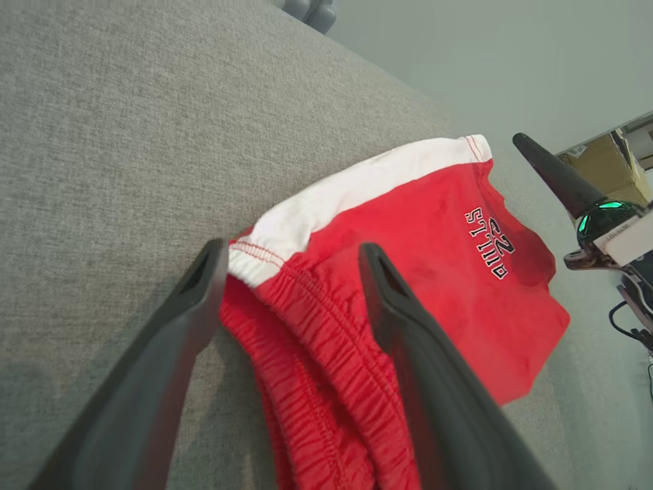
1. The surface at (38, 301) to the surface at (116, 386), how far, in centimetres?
6.0
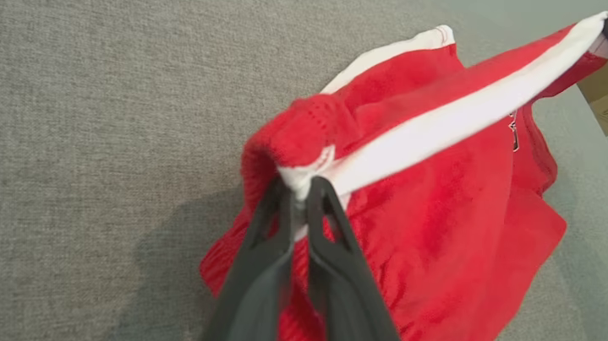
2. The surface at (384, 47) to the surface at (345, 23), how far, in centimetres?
3.1
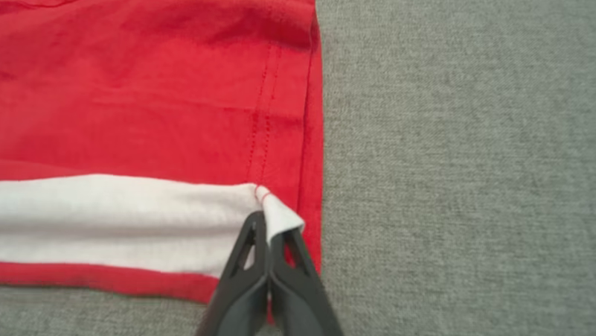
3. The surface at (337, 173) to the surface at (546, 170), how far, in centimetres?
6.6
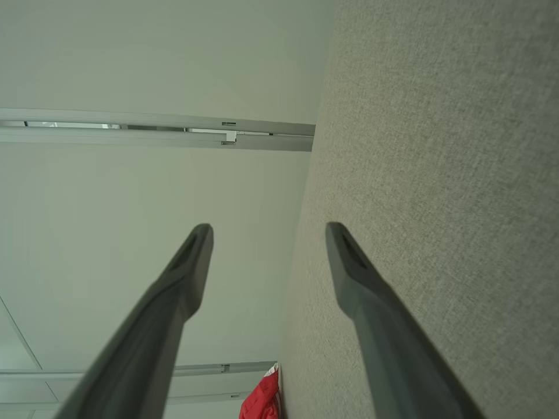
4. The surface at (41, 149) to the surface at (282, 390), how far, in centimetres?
76.7
